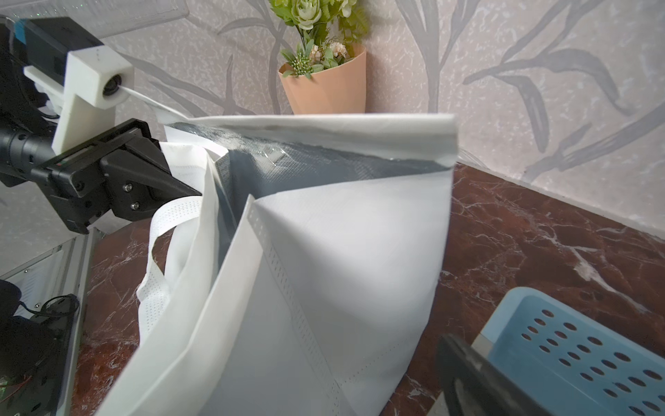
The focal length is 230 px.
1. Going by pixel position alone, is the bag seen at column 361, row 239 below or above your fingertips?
Above.
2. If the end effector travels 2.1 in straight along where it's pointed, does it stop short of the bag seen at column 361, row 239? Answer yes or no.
No.
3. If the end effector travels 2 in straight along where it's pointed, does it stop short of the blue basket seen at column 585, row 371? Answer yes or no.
Yes.
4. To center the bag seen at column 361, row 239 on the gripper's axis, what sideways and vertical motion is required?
0.6 in right, 1.3 in up.
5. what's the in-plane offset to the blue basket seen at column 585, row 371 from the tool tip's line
8.9 in right, 4.8 in down.
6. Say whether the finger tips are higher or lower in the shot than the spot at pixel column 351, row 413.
Higher.
